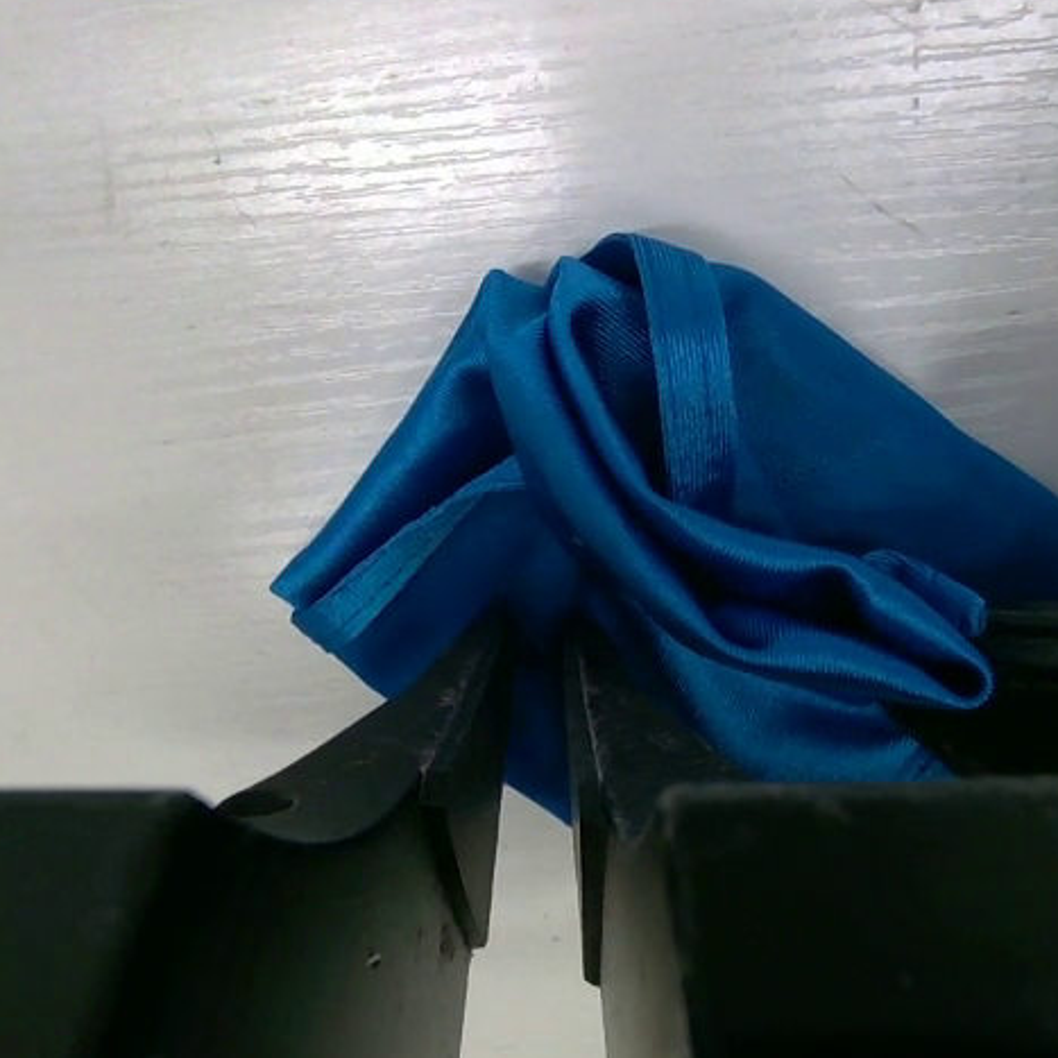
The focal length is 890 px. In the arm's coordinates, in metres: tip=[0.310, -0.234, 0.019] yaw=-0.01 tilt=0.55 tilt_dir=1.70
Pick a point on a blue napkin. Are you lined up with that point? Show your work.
Blue napkin: at (644, 449)
Where the gripper would land: (533, 637)
Error right in the image ≈ 0.018 m
Error up in the image ≈ 0.039 m
Image right, in the arm's axes = (cos(yaw), sin(yaw)) = (cos(-0.01), sin(-0.01)) = (1.000, -0.010)
Image up, in the arm's axes = (-sin(yaw), cos(yaw)) = (0.010, 1.000)
Move = error right × image right + error up × image up = 0.018 × (1.000, -0.010) + 0.039 × (0.010, 1.000) = (0.018, 0.039) m
Goal = tip + move = (0.310, -0.234) + (0.018, 0.039) = (0.328, -0.195) m
Distance to move = √(0.018² + 0.039²) = 0.043 m
Lined up (within 0.02 m)? 0.043 ≥ 0.02, so no
